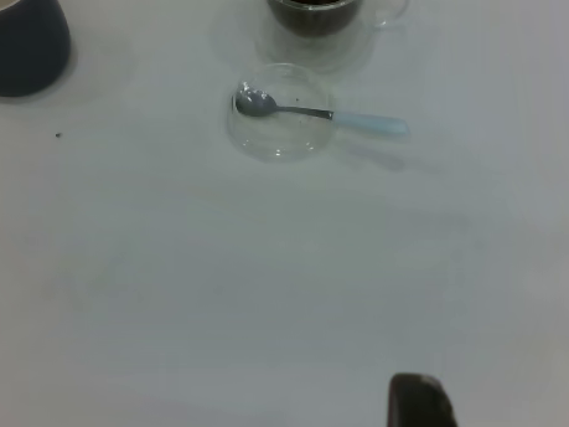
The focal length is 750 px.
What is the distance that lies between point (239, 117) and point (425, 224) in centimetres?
16.5

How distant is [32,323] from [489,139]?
1.161 feet

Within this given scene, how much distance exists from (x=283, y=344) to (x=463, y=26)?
317 millimetres

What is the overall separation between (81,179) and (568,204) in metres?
0.35

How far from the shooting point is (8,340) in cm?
49.1

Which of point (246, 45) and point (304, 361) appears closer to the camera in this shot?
point (304, 361)

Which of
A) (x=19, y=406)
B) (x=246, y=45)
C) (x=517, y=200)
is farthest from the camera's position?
(x=246, y=45)

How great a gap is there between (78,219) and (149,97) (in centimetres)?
12.0

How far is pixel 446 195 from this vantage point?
1.803 feet

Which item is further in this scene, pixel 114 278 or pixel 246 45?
pixel 246 45

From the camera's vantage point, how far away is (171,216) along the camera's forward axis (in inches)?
21.25

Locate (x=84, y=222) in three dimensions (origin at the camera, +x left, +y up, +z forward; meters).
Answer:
(0.143, -0.007, 0.537)

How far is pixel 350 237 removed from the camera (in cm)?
53.1

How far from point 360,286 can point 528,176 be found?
154 mm

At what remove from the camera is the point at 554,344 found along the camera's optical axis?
49.1 centimetres

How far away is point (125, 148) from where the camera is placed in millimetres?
571

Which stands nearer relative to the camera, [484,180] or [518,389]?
[518,389]

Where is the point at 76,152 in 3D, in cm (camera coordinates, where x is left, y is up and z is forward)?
(15.8, 4.7, 56.9)

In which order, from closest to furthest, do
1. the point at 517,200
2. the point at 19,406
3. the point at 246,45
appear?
the point at 19,406 → the point at 517,200 → the point at 246,45

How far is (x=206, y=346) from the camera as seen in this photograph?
48.9 cm

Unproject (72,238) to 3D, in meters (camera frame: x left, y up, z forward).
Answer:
(0.150, -0.018, 0.530)

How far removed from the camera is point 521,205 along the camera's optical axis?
54.5cm

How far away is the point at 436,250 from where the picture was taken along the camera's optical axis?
1.727 ft
